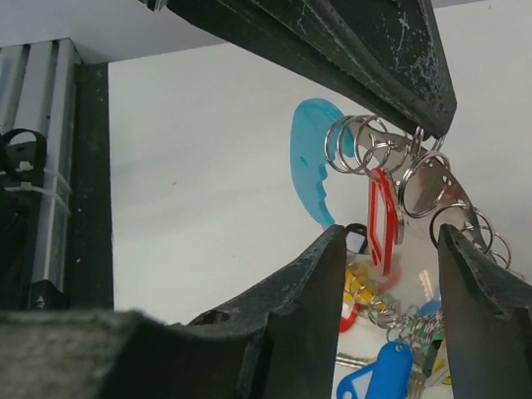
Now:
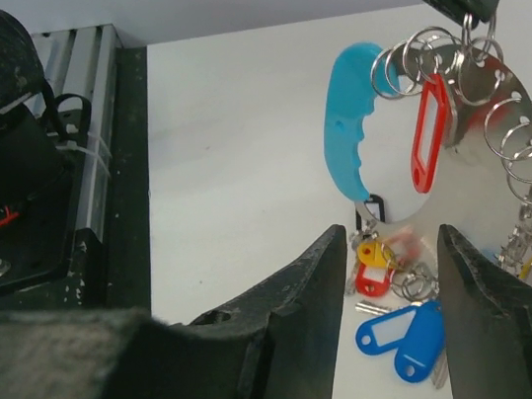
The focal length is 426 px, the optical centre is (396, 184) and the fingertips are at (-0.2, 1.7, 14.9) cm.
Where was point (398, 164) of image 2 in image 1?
[360, 205]
